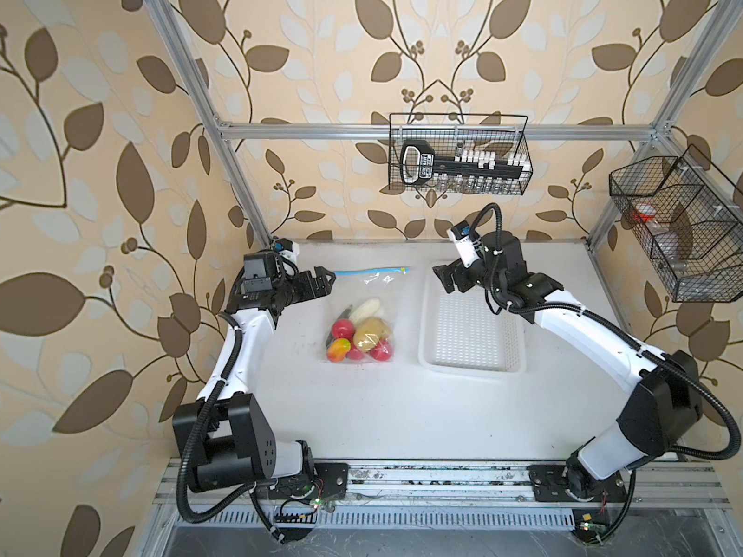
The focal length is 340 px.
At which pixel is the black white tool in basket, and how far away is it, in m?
(419, 164), 0.849 m
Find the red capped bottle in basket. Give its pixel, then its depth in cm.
(644, 212), 82.1 cm
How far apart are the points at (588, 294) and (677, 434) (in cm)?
70.8
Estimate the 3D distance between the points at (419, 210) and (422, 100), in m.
0.36
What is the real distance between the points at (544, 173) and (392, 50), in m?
0.56
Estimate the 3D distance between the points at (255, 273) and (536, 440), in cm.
74.3
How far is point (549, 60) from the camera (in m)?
0.81
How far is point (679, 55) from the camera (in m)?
0.80
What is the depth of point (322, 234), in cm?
123.6
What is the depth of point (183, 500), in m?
0.37
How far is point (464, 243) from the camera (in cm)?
71.0
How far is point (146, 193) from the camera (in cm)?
72.6
